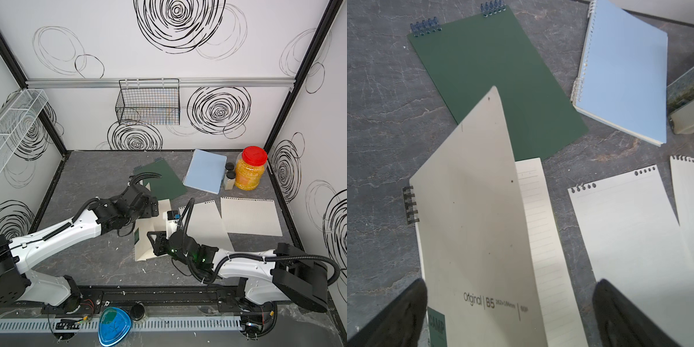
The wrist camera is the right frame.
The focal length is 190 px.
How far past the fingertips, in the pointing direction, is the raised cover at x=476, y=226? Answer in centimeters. 4 cm
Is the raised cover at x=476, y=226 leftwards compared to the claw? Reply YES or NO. YES
